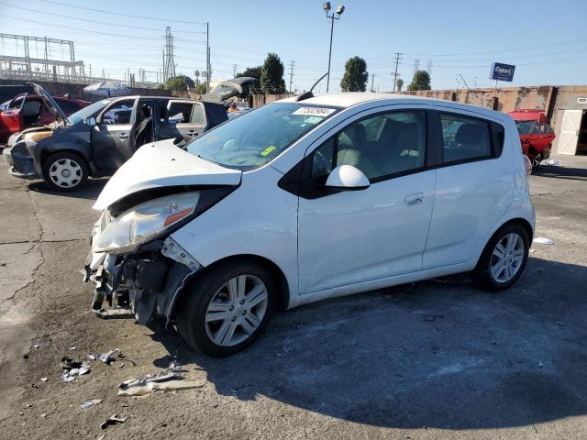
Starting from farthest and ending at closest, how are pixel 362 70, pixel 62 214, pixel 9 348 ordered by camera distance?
pixel 362 70
pixel 62 214
pixel 9 348

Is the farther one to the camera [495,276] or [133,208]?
[495,276]

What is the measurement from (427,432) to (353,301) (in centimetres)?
167

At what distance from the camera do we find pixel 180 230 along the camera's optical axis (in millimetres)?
2779

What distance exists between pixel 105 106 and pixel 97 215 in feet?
9.60

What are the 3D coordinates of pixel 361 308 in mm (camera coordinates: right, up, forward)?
(598, -774, 3941)

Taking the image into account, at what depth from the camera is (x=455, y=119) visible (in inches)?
156

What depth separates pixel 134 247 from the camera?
109 inches

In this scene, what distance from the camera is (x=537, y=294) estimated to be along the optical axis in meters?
4.46

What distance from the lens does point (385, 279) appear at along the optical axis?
3.63m

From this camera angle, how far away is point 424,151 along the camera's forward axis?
3688mm

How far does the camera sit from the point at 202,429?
243 centimetres

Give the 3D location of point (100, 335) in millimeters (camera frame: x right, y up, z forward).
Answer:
(-1437, -857, 3354)

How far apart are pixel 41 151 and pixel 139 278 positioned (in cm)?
653

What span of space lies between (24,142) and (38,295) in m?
5.25

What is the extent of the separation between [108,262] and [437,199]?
2548 mm

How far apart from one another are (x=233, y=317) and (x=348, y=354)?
0.86 metres

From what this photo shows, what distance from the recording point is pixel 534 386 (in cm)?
295

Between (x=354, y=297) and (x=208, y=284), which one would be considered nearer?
(x=208, y=284)

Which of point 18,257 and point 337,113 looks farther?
point 18,257

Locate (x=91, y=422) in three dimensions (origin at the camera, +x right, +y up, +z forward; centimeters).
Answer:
(-110, -110, 245)

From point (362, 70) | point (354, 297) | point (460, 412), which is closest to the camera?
point (460, 412)

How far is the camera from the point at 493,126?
13.7ft
